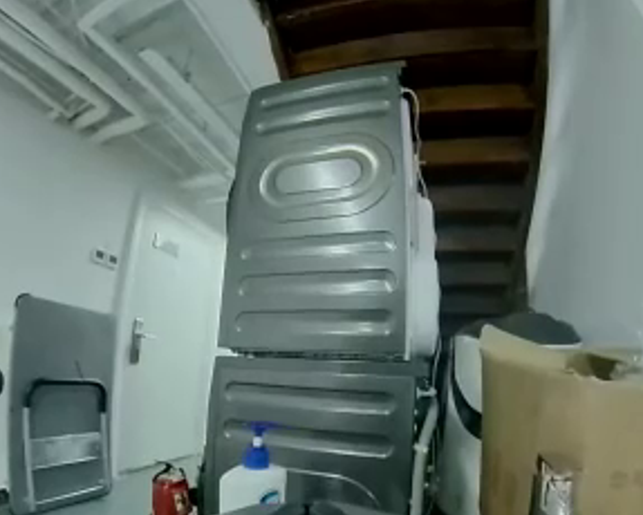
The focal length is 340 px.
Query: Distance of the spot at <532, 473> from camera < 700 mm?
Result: Yes
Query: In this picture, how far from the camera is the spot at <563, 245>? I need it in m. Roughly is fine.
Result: 1.54 m
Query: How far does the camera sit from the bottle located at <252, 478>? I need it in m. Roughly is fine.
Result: 0.32 m
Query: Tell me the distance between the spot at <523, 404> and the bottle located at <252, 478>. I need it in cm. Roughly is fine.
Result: 45 cm
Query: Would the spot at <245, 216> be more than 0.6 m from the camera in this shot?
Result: Yes
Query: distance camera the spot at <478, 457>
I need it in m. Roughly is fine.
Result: 1.05 m
